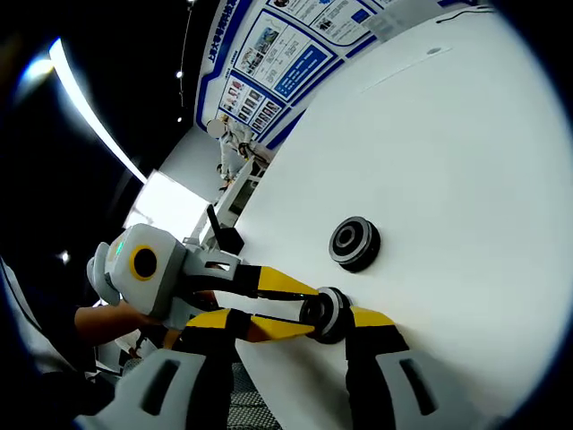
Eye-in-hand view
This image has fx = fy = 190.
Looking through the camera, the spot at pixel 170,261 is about 126mm away.
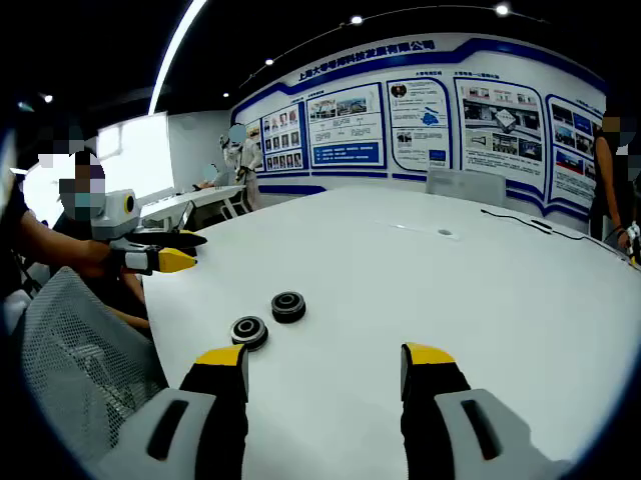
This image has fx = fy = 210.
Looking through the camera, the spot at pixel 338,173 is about 2664mm away.
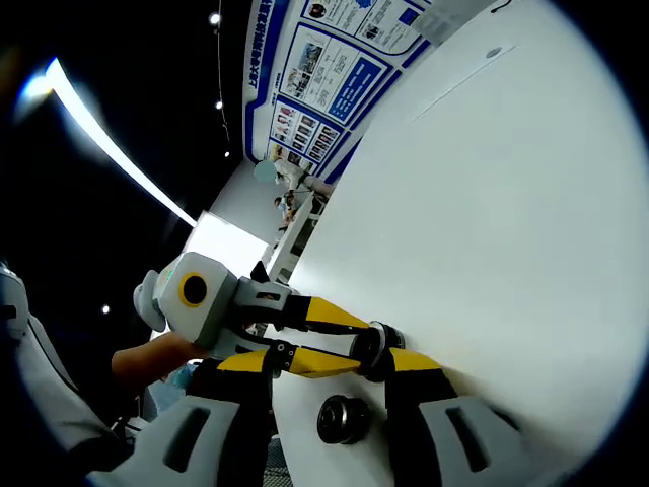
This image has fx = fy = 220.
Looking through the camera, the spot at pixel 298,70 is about 1793mm away.
